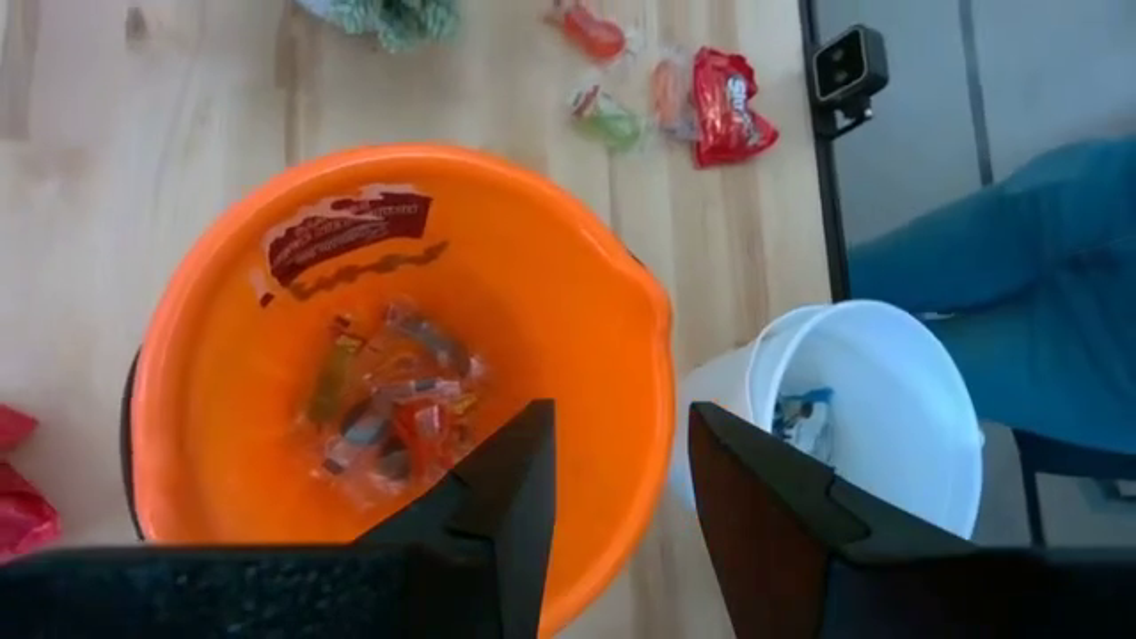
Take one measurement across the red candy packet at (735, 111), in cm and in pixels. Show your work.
True span ≈ 7.5 cm
Endpoints: (734, 56), (737, 161)
Span in pixels = √((737 - 734)² + (161 - 56)²) = 105 px
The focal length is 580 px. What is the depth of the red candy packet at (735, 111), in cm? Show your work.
Distance from the camera = focal length × true span / span in pixels = 580 × 7.5 / 105 = 41.4 cm
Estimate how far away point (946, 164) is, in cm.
194.7
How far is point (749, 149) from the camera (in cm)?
41.4
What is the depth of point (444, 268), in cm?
26.7
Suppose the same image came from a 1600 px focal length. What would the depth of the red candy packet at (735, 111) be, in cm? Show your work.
Distance from the camera = focal length × true span / span in pixels = 1600 × 7.5 / 105 = 114.3 cm
